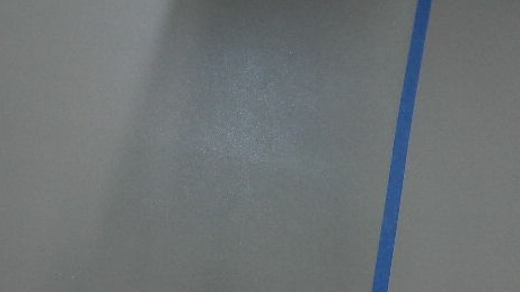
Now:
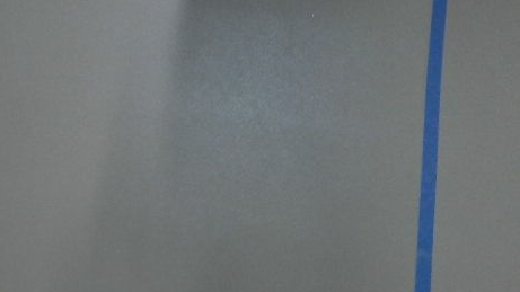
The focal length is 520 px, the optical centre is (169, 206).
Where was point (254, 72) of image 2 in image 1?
[226, 105]
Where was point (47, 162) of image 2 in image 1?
[11, 179]
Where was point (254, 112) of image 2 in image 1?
[222, 145]
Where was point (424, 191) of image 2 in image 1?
[384, 240]
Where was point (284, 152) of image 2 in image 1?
[249, 189]
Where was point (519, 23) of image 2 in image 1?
[495, 78]
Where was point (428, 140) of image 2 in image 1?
[393, 189]
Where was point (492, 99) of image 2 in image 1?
[461, 153]
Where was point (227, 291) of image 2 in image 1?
out of view
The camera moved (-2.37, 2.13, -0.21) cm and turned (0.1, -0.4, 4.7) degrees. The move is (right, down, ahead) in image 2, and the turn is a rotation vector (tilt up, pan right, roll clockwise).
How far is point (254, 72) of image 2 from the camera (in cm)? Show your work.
In image 1: (226, 105)
Lens distortion: small
Without the rotation = (226, 105) rotated by (-0.1, 0.4, -4.7) degrees = (221, 101)
Parallax in x = 221 - 254 = -33 px
Pixels from centre = 221 - 169 = 52 px
Depth = (focal length · move right - pixels from centre · move ahead) / parallax = (520 · (-2.37) - 52 · (-0.21)) / (-33) = (-1232.4 - (-10.92)) / (-33) = -1221.48 / (-33) = 37.0 cm
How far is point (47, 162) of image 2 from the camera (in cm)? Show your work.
In image 1: (11, 179)
Lens distortion: small
Without the rotation = (11, 179) rotated by (-0.1, 0.4, -4.7) degrees = (13, 193)
Parallax in x = 13 - 47 = -34 px
Pixels from centre = 13 - 169 = -156 px
Depth = (focal length · move right - pixels from centre · move ahead) / parallax = (520 · (-2.37) - (-156) · (-0.21)) / (-34) = (-1232.4 - 32.76) / (-34) = -1265.16 / (-34) = 37.2 cm
